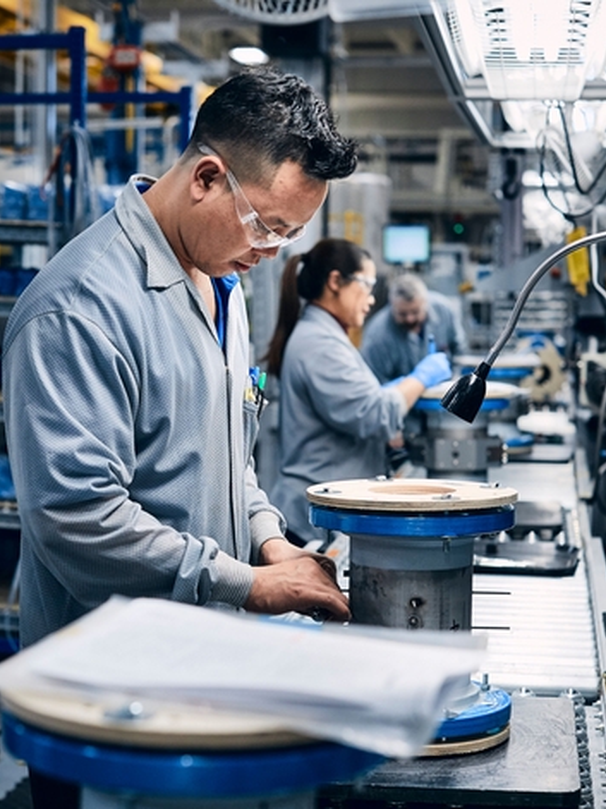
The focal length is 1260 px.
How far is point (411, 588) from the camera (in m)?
1.801
